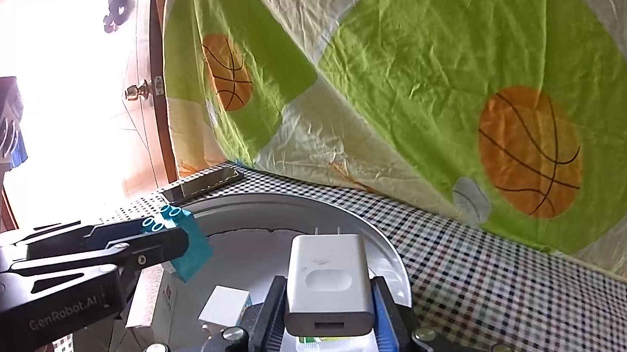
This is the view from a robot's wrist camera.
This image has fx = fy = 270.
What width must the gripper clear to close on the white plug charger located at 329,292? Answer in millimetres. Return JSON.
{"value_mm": 35}
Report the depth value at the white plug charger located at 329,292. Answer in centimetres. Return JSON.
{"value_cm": 10}
